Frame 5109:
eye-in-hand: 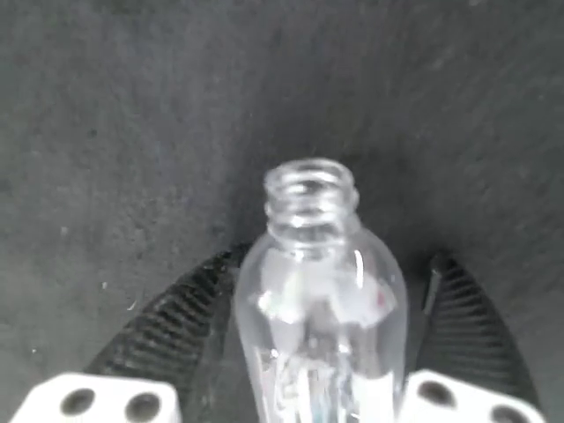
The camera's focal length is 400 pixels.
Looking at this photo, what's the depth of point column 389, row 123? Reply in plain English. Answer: 9.0 cm, roughly.
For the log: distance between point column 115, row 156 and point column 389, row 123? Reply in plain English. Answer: That's roughly 6.7 cm.
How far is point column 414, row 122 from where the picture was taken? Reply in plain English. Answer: Point column 414, row 122 sits about 8.9 cm away.
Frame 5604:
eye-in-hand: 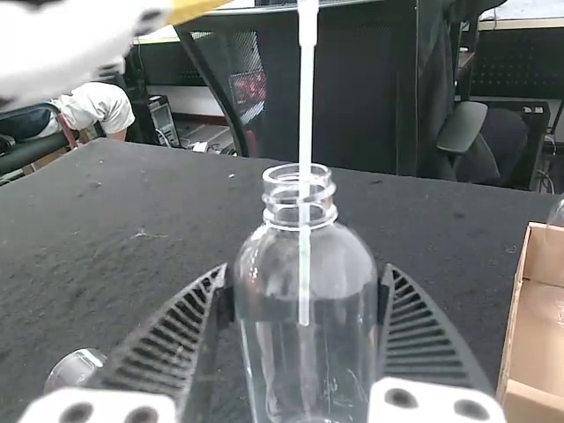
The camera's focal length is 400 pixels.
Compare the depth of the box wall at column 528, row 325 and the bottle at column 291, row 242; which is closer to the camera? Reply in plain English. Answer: Closer: the bottle
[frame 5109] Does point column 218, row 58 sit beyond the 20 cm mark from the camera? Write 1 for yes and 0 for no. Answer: 0
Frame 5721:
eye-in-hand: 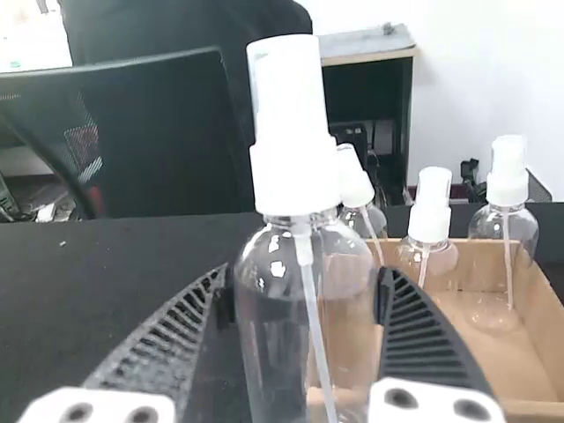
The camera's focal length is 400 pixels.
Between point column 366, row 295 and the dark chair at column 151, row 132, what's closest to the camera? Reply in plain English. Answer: Closer: point column 366, row 295
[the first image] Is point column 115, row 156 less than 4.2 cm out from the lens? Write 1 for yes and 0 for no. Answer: 0
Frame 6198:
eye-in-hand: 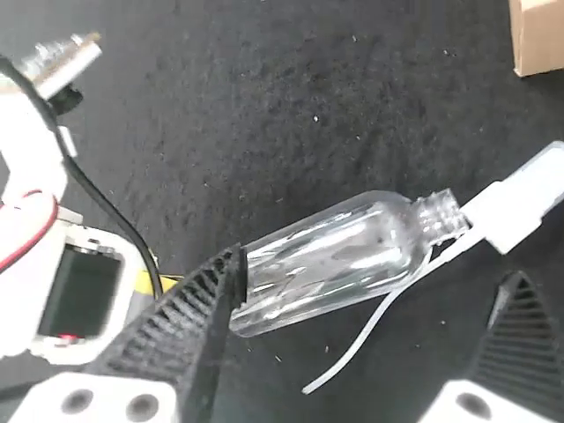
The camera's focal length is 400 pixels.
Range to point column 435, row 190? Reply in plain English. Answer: Estimated at 17.4 cm.
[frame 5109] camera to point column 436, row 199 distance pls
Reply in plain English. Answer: 9.9 cm.
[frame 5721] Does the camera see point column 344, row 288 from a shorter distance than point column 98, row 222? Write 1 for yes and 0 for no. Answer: 1
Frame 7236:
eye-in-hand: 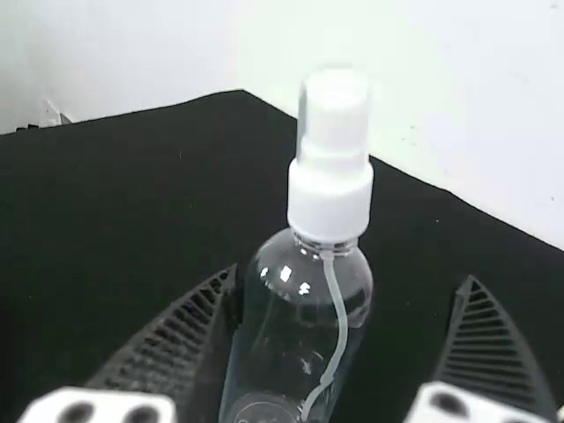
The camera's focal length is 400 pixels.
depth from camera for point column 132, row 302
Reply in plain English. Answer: Close to 22.4 cm.
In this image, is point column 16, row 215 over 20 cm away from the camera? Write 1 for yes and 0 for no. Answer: 1
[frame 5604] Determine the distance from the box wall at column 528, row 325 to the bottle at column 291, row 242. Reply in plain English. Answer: Roughly 25.1 cm in a straight line.
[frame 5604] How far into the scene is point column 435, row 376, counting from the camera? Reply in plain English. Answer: Approximately 9.1 cm.
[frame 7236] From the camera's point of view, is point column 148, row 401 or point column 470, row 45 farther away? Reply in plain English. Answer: Point column 470, row 45 lies farther out.
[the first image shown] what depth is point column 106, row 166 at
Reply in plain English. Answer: Approximately 10.1 cm.
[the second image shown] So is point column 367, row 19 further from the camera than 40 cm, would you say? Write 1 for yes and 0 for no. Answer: 1
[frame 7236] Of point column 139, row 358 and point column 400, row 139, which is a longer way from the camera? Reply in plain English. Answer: Point column 400, row 139 is the farther one.
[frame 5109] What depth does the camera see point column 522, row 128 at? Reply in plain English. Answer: Depth: 8.9 cm.
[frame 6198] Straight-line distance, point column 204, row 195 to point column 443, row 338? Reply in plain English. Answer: It comes to 15.3 cm.
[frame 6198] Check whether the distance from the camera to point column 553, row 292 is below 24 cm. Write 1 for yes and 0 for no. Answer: 1
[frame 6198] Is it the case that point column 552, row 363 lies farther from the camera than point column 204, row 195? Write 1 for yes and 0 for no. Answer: 0
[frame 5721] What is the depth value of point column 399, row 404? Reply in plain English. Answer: 7.7 cm, roughly.
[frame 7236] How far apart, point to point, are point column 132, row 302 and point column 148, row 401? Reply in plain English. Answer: Somewhere around 16.0 cm.
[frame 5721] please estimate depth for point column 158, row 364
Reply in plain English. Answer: The camera is 8.9 cm from point column 158, row 364.
